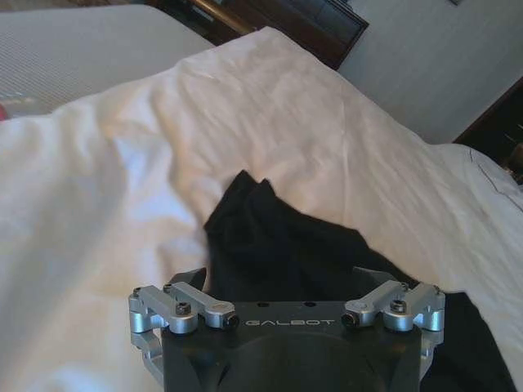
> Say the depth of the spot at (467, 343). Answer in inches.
14.7 inches
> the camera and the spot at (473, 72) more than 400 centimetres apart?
no
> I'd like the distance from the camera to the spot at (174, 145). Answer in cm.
41.0 centimetres
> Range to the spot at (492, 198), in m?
1.108 metres
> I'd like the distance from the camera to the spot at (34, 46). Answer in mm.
704 millimetres
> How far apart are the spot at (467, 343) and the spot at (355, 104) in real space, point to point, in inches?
37.9 inches
